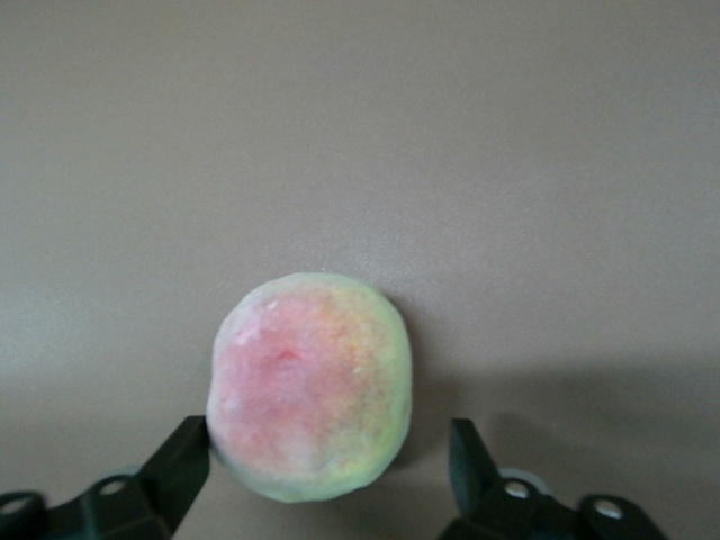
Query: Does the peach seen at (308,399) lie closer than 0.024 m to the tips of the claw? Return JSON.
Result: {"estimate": false}
